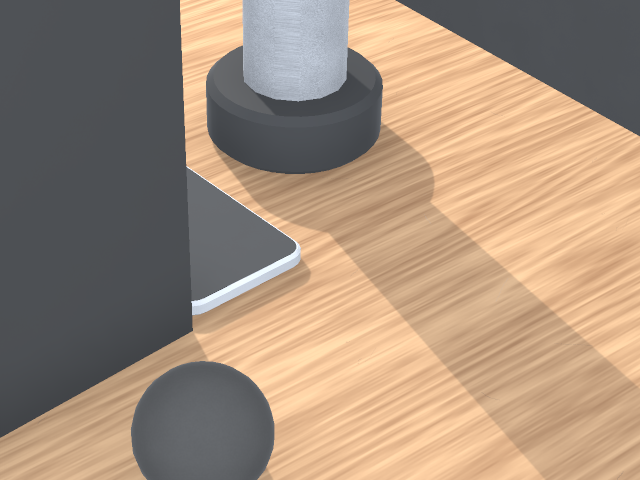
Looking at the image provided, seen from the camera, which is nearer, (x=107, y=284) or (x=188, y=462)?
(x=188, y=462)

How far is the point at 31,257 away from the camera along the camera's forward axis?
0.541 metres

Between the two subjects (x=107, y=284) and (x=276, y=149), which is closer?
(x=107, y=284)

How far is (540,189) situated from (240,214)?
0.159 m

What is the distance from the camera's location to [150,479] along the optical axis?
0.527 m

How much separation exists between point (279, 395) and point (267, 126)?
0.567 feet

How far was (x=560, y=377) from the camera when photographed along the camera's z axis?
0.612 metres

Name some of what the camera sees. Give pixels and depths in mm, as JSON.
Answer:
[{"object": "ball", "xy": [202, 425], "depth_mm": 513}]

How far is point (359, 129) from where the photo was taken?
2.409 ft

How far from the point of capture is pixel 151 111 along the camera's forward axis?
552 millimetres

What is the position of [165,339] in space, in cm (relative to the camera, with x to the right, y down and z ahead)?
(-6.8, 4.4, 62.1)

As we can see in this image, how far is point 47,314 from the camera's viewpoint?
1.841 ft

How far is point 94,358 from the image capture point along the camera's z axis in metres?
0.593

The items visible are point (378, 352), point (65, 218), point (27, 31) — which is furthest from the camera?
point (378, 352)

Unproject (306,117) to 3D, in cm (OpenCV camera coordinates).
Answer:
(-0.7, -6.3, 71.7)

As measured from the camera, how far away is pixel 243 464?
51.9 centimetres

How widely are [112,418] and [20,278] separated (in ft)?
0.259

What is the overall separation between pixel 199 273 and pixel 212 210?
0.052 meters
